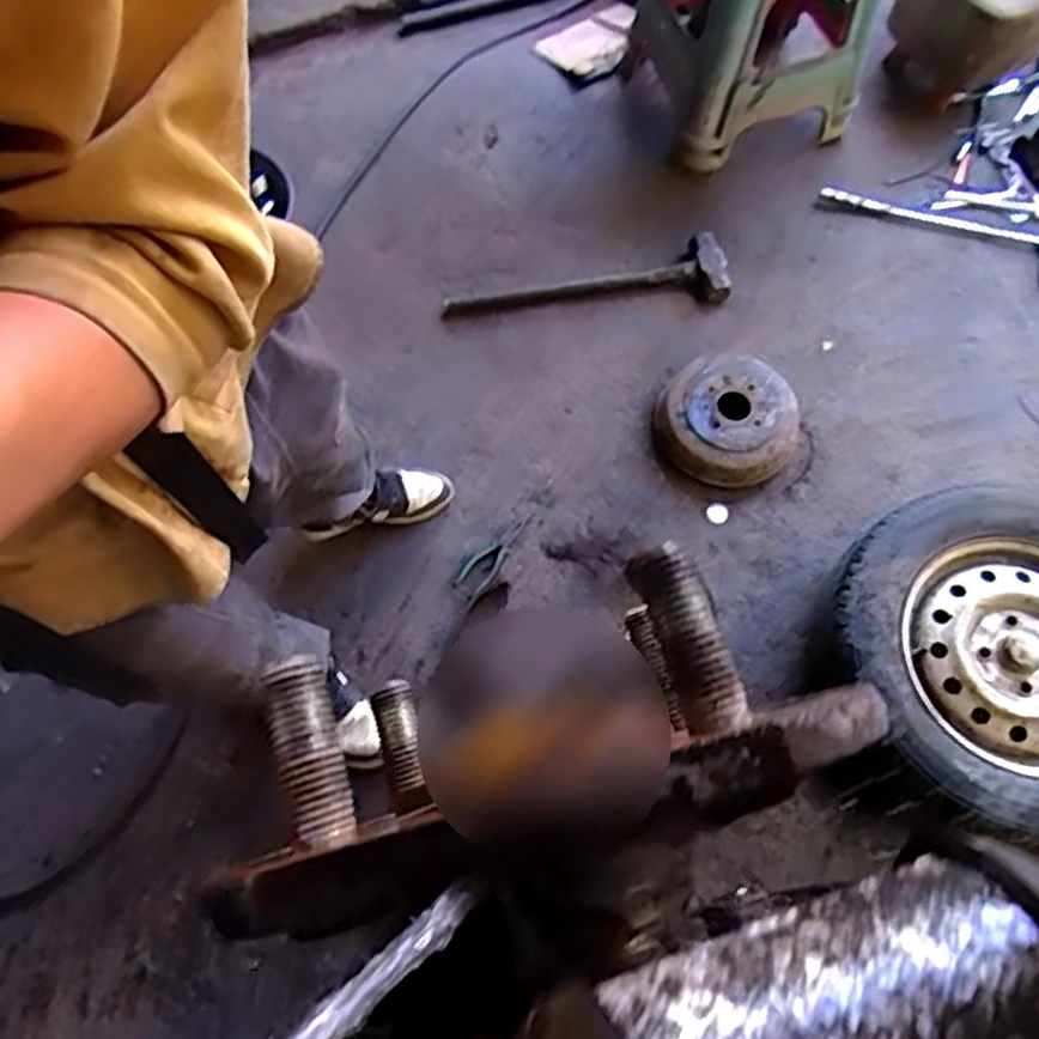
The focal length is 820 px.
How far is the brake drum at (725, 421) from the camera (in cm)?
151.2
